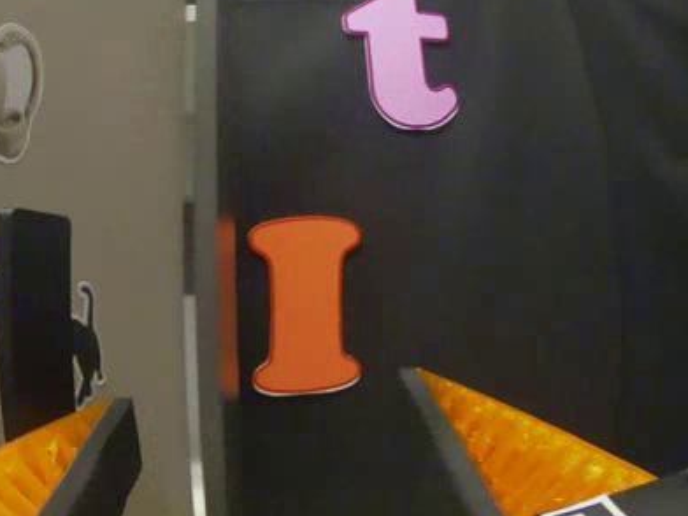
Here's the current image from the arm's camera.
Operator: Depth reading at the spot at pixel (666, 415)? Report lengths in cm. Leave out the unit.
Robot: 72.2
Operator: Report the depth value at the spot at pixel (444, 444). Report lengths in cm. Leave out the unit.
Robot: 11.9
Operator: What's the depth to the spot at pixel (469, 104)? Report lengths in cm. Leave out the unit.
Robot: 77.4
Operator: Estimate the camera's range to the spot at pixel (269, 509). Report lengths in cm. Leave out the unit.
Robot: 78.4
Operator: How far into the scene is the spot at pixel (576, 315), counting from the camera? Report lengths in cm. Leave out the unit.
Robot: 79.2
